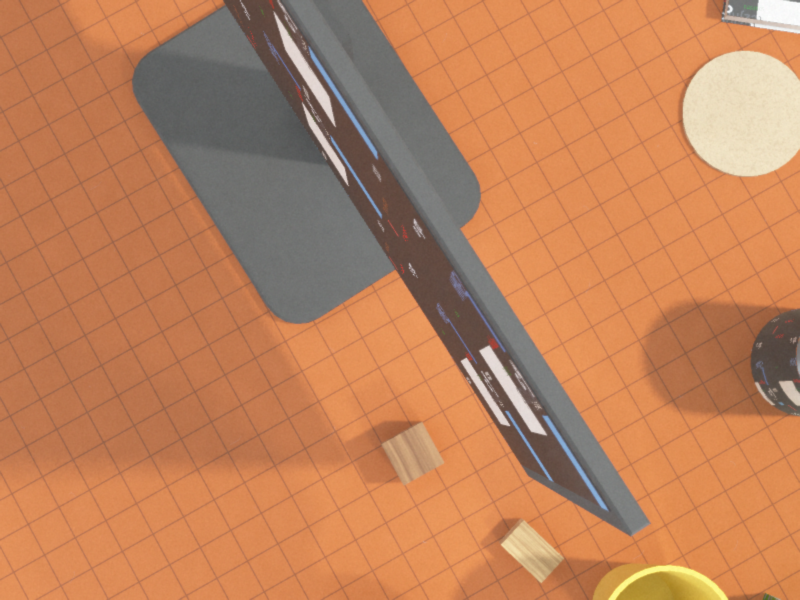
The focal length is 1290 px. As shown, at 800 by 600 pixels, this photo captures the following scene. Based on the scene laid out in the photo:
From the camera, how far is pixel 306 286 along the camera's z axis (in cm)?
88.0

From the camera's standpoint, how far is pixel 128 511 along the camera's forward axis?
34.56 inches

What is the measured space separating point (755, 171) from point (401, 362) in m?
0.280

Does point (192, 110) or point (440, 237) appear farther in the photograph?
point (192, 110)

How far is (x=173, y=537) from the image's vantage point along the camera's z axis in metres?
0.877

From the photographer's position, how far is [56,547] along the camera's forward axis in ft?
2.874

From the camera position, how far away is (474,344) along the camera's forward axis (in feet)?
1.772

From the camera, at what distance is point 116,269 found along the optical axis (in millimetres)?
890

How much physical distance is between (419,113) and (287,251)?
0.132 meters

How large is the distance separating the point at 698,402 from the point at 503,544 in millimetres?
167

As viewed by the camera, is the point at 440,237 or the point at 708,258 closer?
the point at 440,237

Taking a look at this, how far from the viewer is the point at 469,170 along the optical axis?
0.887 meters

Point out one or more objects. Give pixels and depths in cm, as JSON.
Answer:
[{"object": "monitor", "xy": [324, 231], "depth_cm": 88.3}, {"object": "block", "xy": [531, 550], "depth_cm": 86.0}]

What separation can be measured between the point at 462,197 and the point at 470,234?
0.027 metres

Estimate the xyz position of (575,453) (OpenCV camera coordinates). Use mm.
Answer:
(58, 51, 428)

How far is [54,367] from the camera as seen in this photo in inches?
34.85

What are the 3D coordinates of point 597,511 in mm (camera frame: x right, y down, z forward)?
(73, 79, 477)
